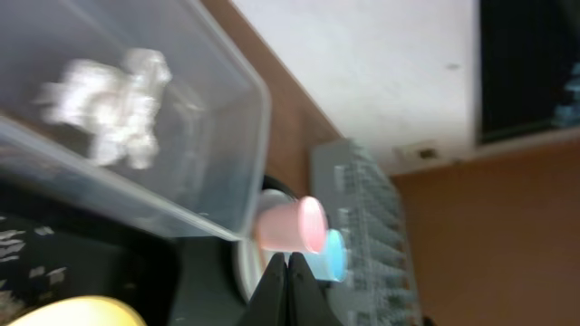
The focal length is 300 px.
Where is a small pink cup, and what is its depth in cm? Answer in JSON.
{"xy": [291, 229], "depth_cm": 36.8}
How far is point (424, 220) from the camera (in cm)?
107.2
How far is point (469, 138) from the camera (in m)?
0.966
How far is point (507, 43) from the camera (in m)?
0.622
